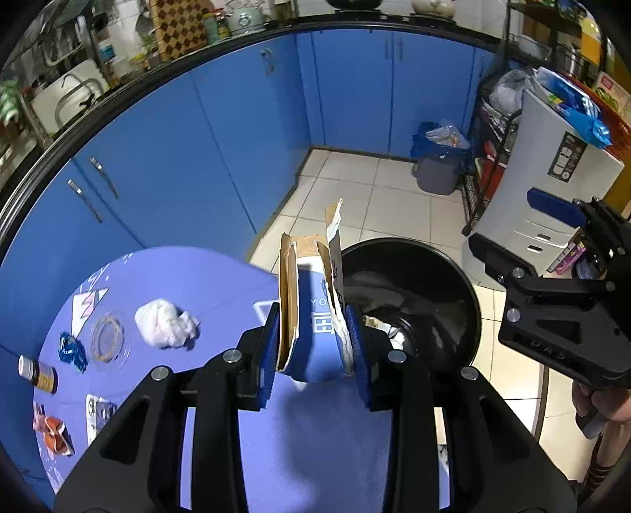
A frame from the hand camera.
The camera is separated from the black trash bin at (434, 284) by 0.334 meters.
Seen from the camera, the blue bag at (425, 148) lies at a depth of 0.931 meters.
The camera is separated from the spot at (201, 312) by 0.212 meters.
